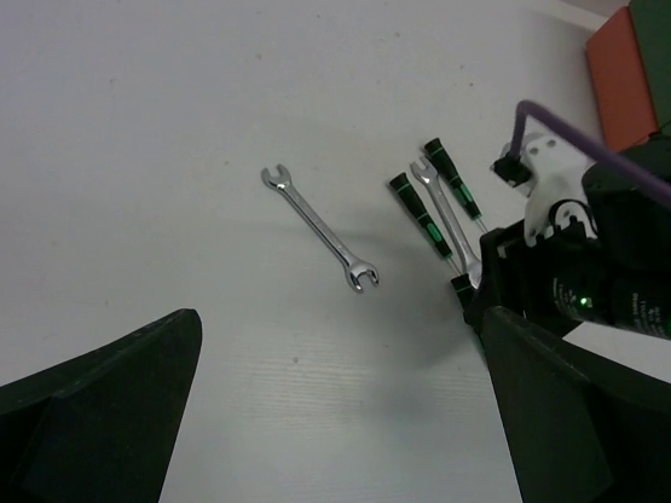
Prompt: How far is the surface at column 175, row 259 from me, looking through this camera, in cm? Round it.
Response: About 38 centimeters from the camera.

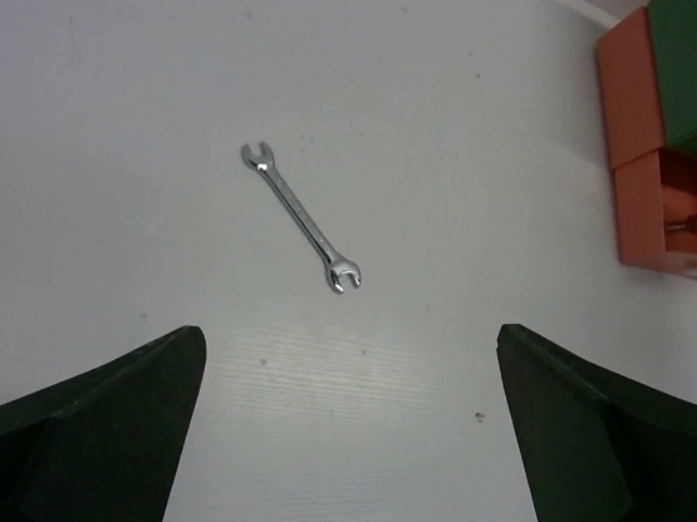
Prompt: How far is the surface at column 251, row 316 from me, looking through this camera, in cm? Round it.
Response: About 35 centimeters from the camera.

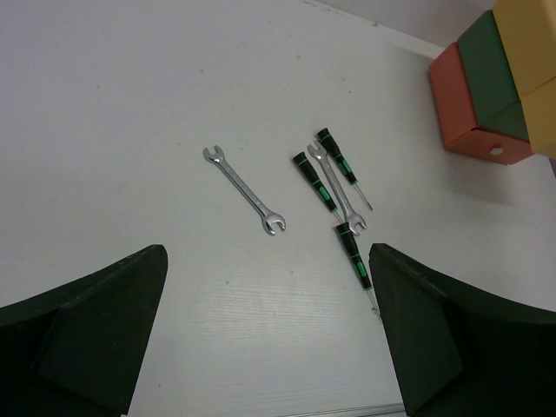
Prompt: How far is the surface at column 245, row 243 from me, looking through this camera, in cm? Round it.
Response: About 42 centimeters from the camera.

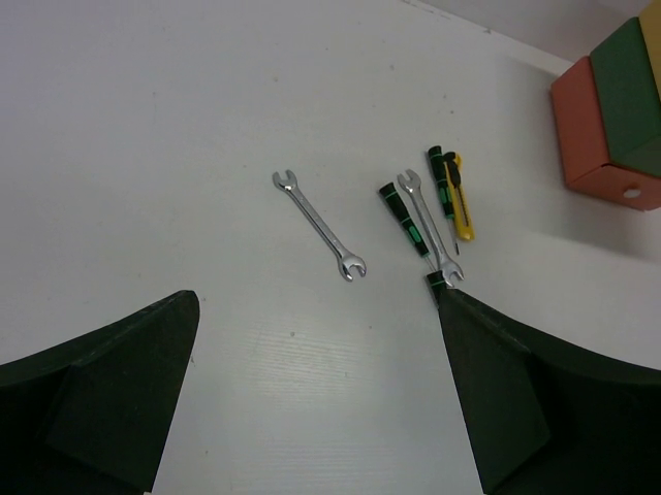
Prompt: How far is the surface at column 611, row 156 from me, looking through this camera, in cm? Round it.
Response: About 53 centimeters from the camera.

